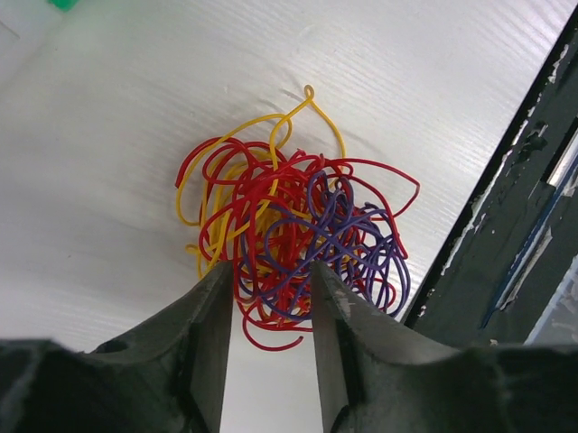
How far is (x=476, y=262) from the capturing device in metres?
0.28

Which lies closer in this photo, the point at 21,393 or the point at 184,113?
the point at 21,393

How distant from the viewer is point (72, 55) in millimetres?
169

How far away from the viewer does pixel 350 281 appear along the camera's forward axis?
7.56 inches

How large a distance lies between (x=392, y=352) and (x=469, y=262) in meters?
0.24

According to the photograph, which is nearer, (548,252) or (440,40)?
(440,40)

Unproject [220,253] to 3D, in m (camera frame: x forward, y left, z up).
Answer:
(0.172, 0.030, -0.016)

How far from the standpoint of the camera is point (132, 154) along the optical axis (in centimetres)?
18.9

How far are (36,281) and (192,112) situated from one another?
0.12 metres

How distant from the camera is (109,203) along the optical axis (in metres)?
0.19

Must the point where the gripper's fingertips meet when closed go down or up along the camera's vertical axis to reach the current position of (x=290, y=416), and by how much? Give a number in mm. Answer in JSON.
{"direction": "down", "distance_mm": 121}

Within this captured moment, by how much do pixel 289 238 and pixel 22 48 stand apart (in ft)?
0.41

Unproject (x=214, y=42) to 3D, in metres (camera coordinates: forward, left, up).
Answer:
(0.186, 0.036, 0.084)

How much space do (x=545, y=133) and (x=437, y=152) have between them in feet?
0.28

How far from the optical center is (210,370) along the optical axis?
0.08 metres

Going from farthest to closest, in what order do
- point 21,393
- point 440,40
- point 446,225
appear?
point 446,225, point 440,40, point 21,393

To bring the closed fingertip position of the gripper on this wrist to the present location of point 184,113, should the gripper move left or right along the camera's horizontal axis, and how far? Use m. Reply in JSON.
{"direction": "left", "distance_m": 0.045}

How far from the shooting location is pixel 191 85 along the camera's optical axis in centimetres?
18.8

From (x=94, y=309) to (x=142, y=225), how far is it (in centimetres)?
5.4

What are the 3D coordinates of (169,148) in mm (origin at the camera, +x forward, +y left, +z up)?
(194, 60, 34)

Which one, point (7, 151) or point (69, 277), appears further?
point (69, 277)

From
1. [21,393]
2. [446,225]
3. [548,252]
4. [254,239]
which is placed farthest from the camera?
[548,252]

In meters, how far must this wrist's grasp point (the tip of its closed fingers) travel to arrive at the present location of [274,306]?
0.03

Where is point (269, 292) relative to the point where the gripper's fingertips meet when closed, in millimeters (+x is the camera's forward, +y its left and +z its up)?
(21, 2, -14)

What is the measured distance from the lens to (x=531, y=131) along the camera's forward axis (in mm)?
266

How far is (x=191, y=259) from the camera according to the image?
0.703 ft

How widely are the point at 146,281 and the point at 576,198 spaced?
1.010 ft
